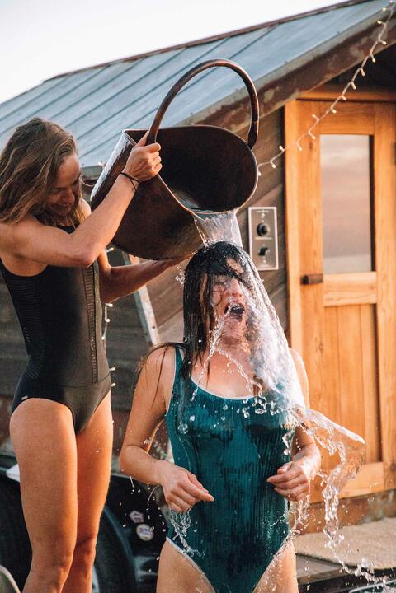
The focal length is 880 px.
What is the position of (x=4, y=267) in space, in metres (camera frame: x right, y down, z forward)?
(-0.63, -0.09, 2.84)

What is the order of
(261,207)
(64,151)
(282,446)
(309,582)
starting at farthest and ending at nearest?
1. (261,207)
2. (309,582)
3. (64,151)
4. (282,446)

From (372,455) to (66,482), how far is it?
2969 mm

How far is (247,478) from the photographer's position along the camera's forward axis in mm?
2262

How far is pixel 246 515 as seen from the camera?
89.0 inches

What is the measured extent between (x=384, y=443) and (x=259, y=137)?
202 centimetres

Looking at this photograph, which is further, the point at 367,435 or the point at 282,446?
the point at 367,435

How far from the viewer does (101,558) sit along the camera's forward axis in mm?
4160

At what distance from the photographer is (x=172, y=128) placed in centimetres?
283

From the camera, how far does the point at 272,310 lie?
2686 millimetres

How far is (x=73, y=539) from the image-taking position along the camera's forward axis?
2.87 metres

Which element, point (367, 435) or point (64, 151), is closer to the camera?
point (64, 151)

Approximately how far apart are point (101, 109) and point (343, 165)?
1.54 meters

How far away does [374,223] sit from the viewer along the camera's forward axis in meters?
5.32

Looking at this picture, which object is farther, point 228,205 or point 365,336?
point 365,336

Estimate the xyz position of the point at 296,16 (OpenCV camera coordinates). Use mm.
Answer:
(614, -1745, 5461)

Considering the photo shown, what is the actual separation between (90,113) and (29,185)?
2.89 metres

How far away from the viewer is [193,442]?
2.24 metres

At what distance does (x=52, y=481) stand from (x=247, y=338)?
0.82 m

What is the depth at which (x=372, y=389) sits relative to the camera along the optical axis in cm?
534

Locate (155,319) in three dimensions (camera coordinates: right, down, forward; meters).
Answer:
(-0.20, 0.11, 4.14)

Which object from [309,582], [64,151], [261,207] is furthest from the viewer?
[261,207]

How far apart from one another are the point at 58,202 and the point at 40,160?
6.8 inches
